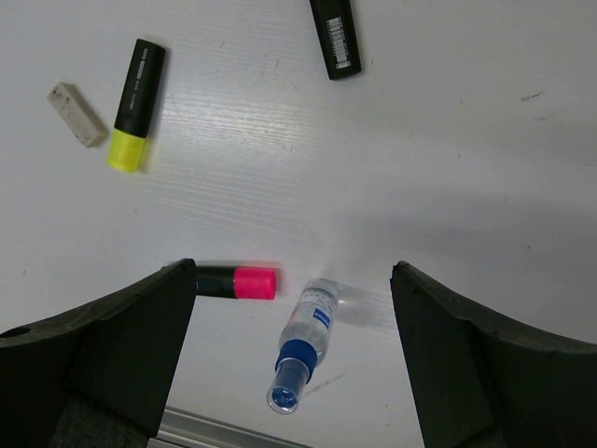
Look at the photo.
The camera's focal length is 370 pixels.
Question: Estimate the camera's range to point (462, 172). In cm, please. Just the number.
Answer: 26.5

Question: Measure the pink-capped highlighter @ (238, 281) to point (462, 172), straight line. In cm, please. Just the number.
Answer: 19.3

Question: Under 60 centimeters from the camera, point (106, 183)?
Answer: Yes.

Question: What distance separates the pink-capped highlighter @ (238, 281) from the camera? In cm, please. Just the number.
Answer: 30.2

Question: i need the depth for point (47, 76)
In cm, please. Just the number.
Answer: 31.4

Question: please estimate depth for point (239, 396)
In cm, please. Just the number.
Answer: 34.7

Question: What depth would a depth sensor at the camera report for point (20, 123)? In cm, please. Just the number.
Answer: 32.9

